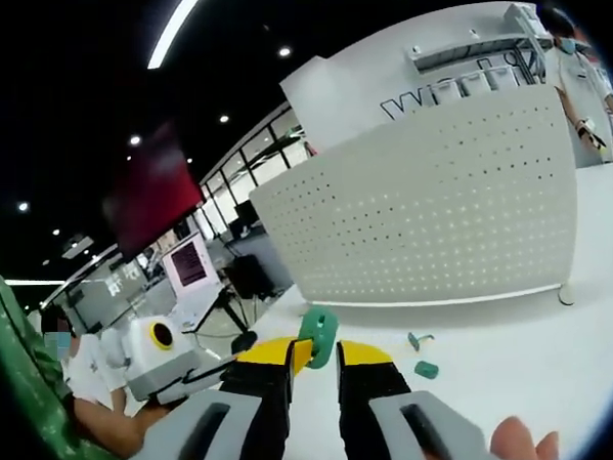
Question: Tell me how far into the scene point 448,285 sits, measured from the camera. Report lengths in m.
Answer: Its depth is about 0.351 m.

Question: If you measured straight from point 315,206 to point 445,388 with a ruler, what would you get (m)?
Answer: Close to 0.423 m.

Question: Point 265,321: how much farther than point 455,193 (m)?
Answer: My estimate is 0.368 m.

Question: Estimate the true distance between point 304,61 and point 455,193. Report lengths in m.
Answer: About 3.075 m.

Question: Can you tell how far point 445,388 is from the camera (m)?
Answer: 0.207 m, roughly.

